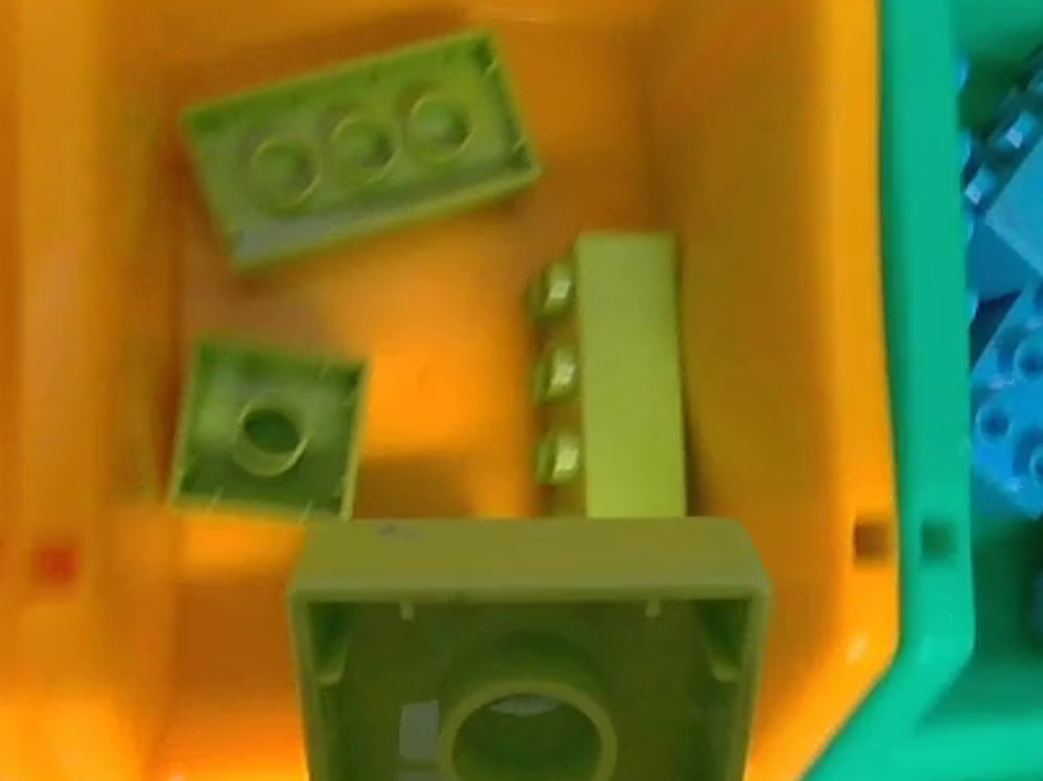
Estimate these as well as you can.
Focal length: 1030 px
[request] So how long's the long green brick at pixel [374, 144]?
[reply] I'd guess 6.4 cm.
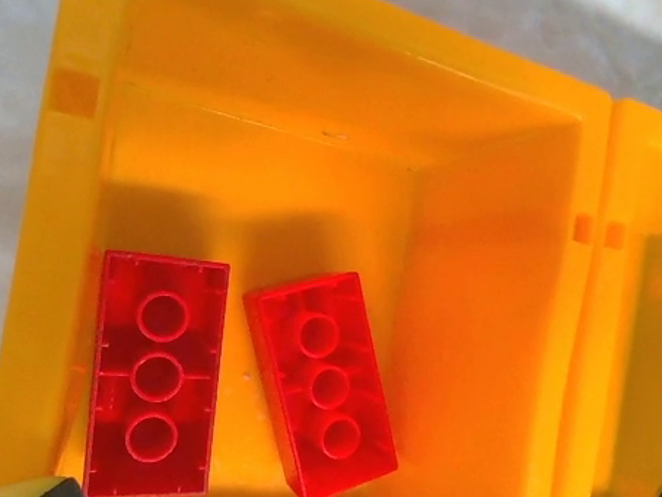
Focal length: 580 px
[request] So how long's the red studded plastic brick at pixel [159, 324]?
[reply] I'd guess 6.3 cm.
